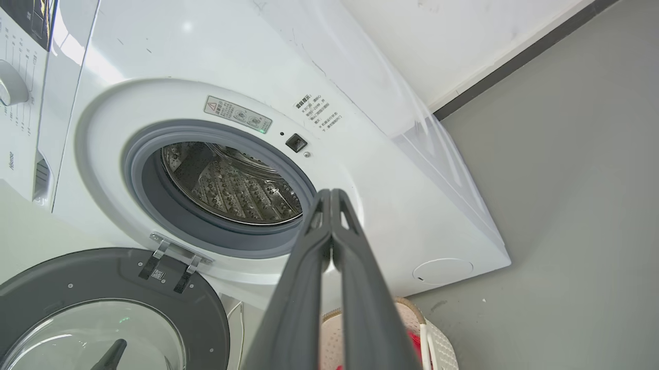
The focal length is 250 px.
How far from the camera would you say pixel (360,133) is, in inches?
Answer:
11.8
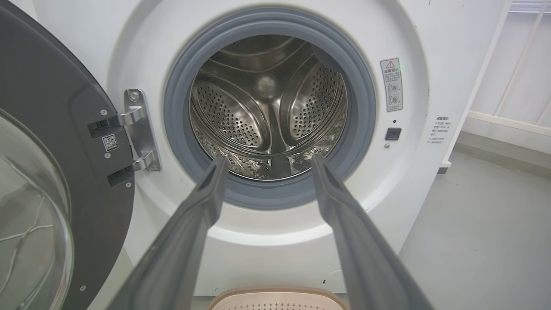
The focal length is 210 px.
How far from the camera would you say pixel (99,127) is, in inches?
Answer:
10.6
